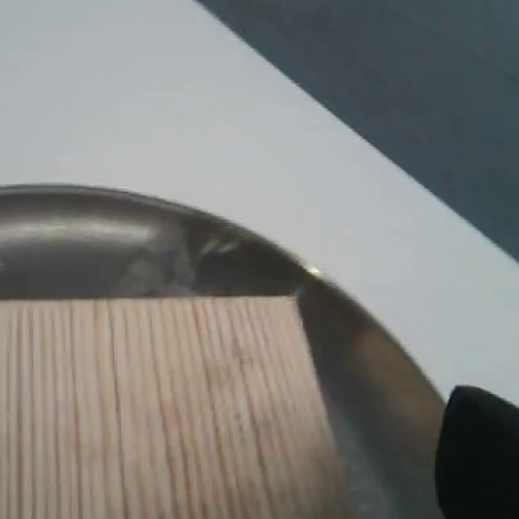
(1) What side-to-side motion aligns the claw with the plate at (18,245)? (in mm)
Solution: 56 mm to the left.
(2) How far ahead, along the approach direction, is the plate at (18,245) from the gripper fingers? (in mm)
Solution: 120 mm.
